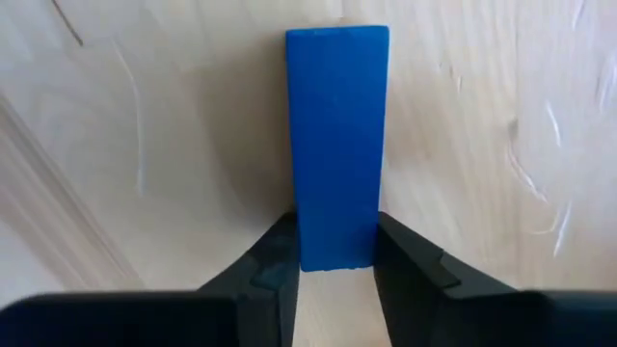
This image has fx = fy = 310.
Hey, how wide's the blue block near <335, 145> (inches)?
I'd estimate 0.9 inches.
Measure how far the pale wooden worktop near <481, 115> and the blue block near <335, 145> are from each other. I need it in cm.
approx 4.4 centimeters
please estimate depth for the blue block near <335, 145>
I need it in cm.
Roughly 7.8 centimeters.
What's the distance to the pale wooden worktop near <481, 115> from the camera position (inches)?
Estimated at 3.5 inches.
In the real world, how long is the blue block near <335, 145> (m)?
Around 0.066 meters, longest side.
